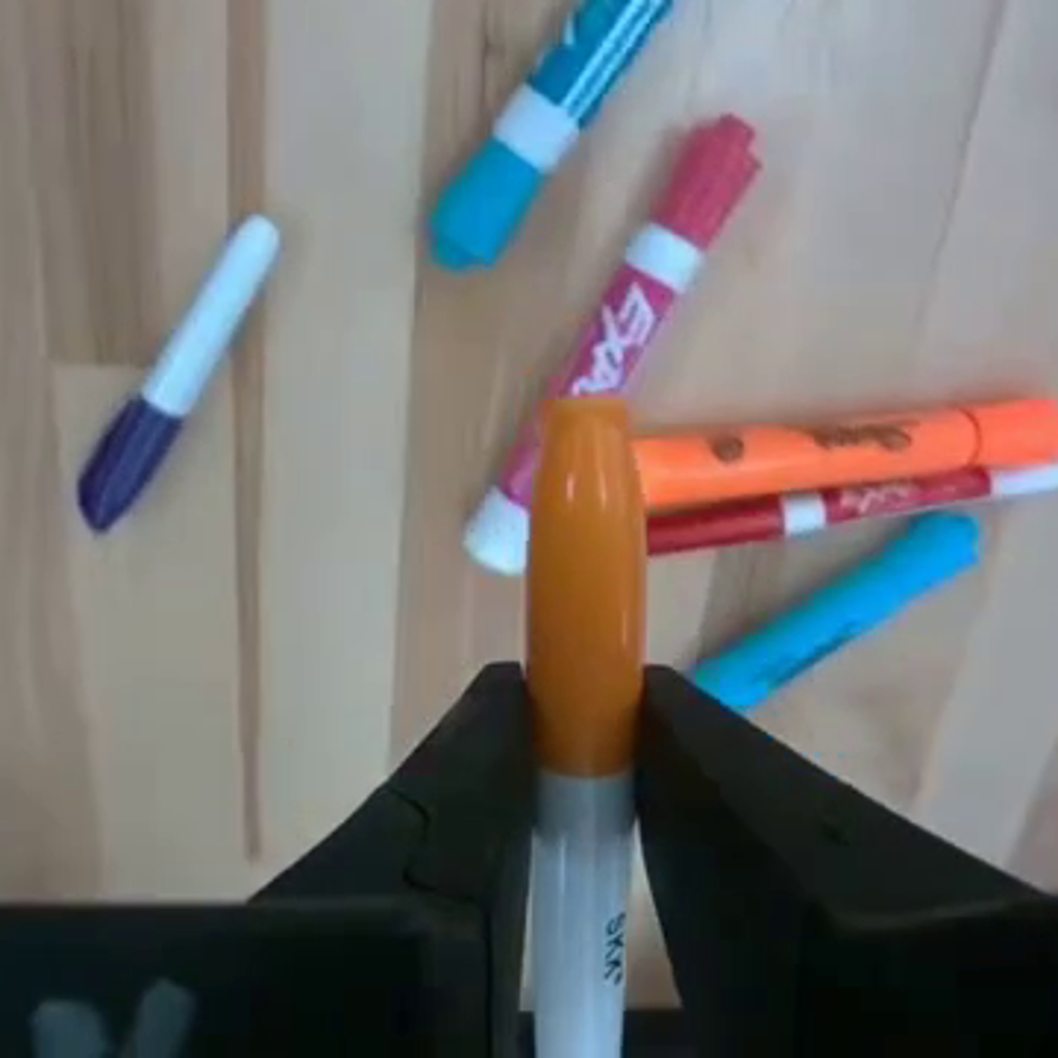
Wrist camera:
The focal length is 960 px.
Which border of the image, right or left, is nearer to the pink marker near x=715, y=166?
right
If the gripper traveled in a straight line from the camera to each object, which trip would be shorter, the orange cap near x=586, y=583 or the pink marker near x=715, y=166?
the orange cap
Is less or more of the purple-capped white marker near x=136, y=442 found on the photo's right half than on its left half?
less
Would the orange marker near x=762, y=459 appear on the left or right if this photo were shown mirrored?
left
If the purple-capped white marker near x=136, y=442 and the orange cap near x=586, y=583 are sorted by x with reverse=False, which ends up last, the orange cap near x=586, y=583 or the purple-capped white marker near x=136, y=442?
the orange cap
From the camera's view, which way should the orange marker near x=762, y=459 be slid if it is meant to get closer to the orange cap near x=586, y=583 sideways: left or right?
left
